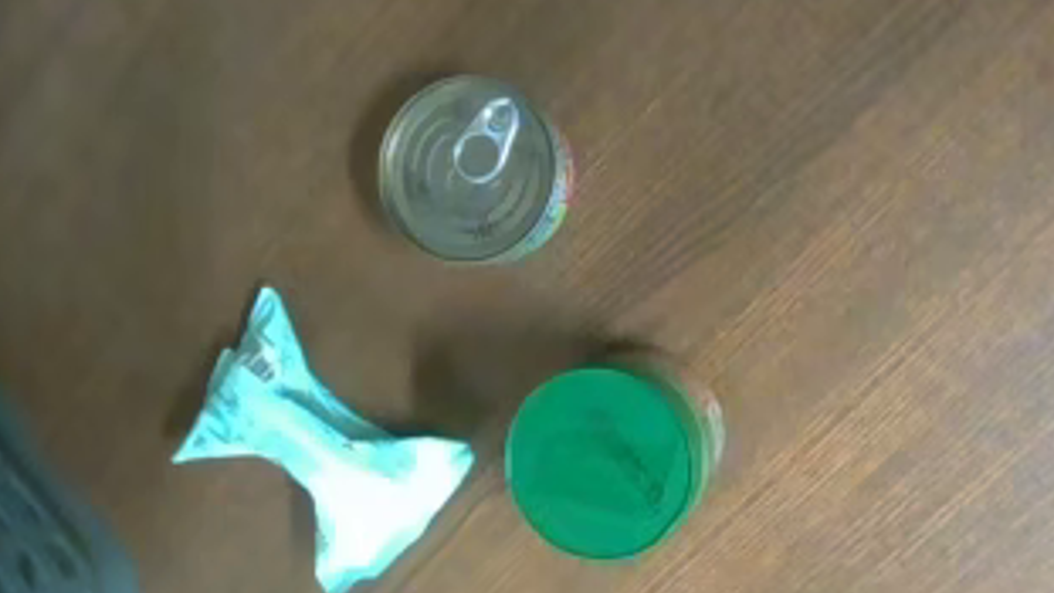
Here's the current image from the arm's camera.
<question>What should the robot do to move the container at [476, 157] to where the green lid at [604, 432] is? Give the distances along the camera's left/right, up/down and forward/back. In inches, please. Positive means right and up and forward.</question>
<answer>[+1.8, -3.9, -2.8]</answer>
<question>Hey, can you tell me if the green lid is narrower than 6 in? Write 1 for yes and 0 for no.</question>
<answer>1</answer>
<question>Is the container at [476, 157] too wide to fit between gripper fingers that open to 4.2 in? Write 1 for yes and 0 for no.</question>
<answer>0</answer>
